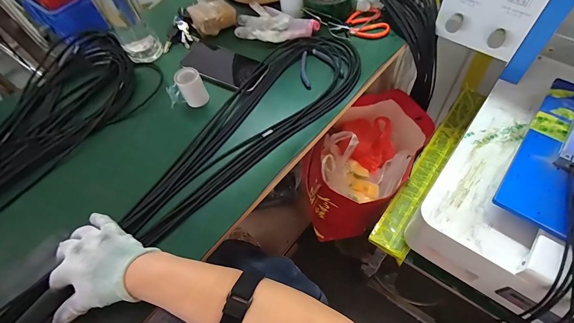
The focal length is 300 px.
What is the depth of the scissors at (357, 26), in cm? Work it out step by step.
Edge pixels: (333, 25), (389, 33)
Real size across the view ≈ 11.3 cm
Apparent size = sqrt((389 - 333)^2 + (33 - 25)^2) = 57 px
Depth = focal length * real size / apparent size = 300 * 11.3 / 57 = 59.5 cm
